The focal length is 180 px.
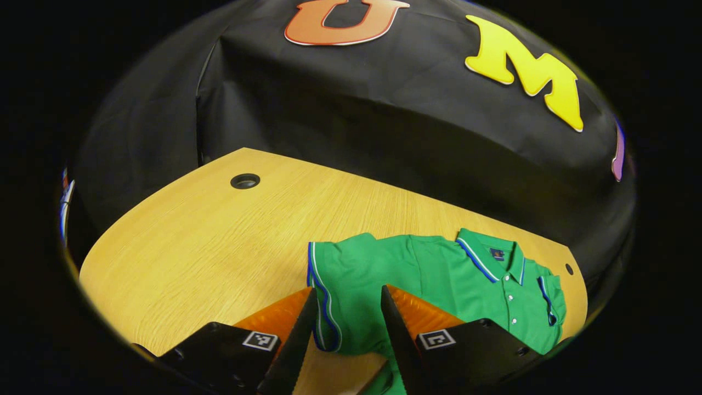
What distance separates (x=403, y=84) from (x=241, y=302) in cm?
38.8

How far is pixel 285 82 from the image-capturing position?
27.6 centimetres

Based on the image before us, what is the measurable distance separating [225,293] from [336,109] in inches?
13.64

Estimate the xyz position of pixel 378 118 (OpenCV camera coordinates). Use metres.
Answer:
(0.052, -0.164, 0.275)

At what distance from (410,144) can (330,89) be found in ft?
0.615

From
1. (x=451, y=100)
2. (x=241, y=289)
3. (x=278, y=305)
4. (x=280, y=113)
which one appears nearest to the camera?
(x=278, y=305)

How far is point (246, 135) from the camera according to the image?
0.357m

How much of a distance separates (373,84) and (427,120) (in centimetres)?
11.7

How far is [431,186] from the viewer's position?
0.313 metres

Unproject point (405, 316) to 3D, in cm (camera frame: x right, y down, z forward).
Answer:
(3.1, 7.3, 7.4)

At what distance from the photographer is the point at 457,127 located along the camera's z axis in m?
0.240

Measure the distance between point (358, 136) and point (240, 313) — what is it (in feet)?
1.099

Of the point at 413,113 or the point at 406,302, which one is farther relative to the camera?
the point at 413,113

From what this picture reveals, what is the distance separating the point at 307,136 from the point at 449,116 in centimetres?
27.2

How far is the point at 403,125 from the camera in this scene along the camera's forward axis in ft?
0.884

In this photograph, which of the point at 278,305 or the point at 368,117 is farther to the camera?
the point at 368,117

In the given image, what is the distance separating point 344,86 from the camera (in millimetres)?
255

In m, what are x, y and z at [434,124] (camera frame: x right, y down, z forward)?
(0.147, -0.149, 0.251)

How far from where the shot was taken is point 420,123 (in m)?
0.258

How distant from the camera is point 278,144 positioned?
0.350 metres

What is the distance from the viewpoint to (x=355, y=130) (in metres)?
0.297

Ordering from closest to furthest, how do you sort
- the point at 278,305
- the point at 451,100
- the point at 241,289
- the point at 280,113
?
the point at 278,305
the point at 241,289
the point at 451,100
the point at 280,113

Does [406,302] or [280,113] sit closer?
[406,302]
